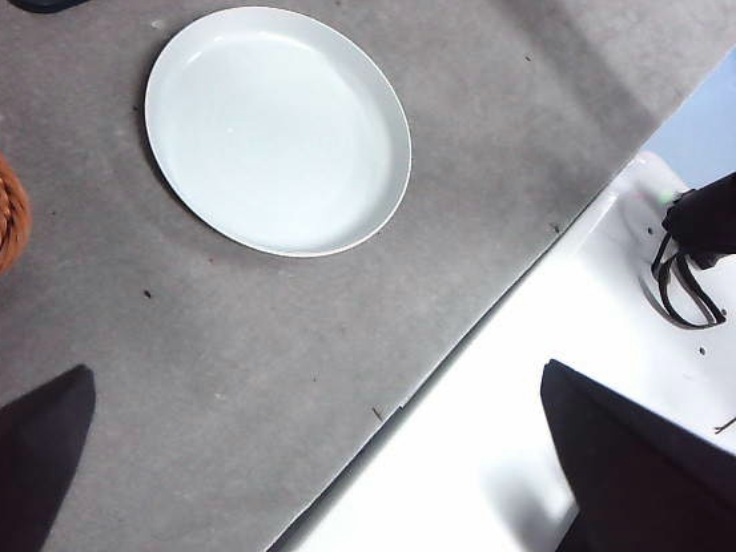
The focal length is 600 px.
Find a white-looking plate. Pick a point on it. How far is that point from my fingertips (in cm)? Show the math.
Where the fingertips would meet: pixel (324, 378), depth ≈ 12.3 cm
White-looking plate: pixel (278, 133), depth ≈ 42.3 cm
Ahead = object depth − fingertip depth = 42.3 − 12.3 = 30.0 cm
Right of the fingertips ≈ -3.0 cm
Down from the fingertips ≈ -10.0 cm
Straight-line distance = √(ahead² + right² + down²) = √(30.0² + (-3.0)² + (-10.0)²) = 31.8 cm
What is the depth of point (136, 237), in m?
0.365
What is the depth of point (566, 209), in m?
0.501
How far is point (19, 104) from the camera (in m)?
0.367
